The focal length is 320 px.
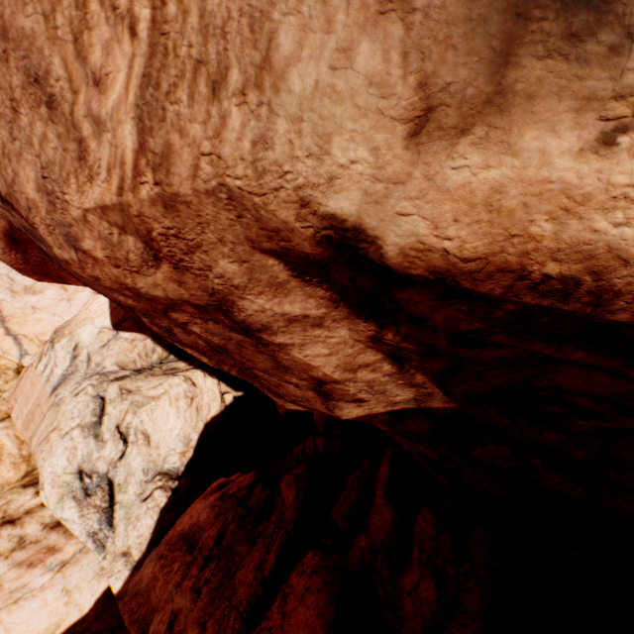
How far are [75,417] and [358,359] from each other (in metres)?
11.4

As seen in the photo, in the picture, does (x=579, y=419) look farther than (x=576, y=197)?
Yes

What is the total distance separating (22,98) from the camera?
2.77m

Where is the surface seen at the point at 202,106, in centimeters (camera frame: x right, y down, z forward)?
(-76, -140, 211)

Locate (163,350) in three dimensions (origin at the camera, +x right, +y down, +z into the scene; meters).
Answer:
(-6.98, 1.51, 14.45)

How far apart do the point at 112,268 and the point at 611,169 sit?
3.99 m

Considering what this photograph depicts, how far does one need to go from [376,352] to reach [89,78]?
355 cm

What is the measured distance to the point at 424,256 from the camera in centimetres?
203

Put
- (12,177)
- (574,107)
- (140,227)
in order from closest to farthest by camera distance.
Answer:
(574,107), (140,227), (12,177)

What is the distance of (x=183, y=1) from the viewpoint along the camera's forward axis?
2146 millimetres

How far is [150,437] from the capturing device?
38.9 ft

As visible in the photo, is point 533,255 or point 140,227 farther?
point 140,227

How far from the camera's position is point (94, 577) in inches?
377

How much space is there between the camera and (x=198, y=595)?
7430 mm

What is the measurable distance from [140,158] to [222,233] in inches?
30.3

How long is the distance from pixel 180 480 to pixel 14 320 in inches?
429

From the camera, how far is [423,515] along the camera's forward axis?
748cm

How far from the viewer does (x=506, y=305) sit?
2.01 m

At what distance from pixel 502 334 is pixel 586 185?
107 cm

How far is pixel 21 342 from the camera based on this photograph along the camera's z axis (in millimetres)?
14383

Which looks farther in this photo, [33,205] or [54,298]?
[54,298]

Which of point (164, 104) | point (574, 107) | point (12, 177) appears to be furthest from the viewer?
point (12, 177)

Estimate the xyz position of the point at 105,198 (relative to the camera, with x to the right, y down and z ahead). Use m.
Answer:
(-1.75, -0.98, 2.62)
